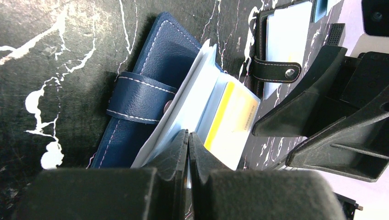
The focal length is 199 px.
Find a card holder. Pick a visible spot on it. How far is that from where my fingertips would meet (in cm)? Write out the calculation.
Where the fingertips would meet: at (187, 135), depth ≈ 14.9 cm
Card holder: at (160, 59), depth ≈ 11.4 cm
Ahead = object depth - fingertip depth = 11.4 - 14.9 = -3.5 cm
Right of the fingertips ≈ -1.5 cm
Down from the fingertips ≈ -4.8 cm
Total distance = √(ahead² + right² + down²) = √((-3.5)² + (-1.5)² + (-4.8)²) = 6.1 cm
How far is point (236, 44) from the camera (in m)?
0.18
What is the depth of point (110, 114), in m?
0.10
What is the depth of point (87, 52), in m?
0.09
